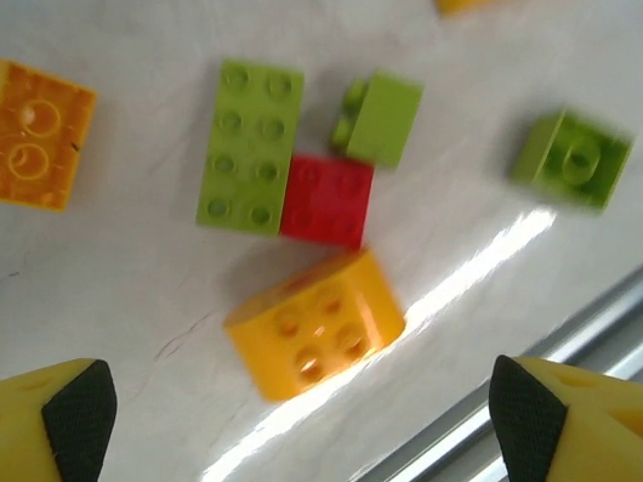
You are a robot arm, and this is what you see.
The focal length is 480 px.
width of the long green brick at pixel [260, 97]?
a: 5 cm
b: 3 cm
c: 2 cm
b
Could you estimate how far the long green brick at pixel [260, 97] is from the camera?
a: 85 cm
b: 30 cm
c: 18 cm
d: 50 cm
c
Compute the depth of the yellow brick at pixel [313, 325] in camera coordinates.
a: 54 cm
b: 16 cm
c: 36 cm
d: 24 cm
b
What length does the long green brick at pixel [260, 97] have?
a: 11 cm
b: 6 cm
b
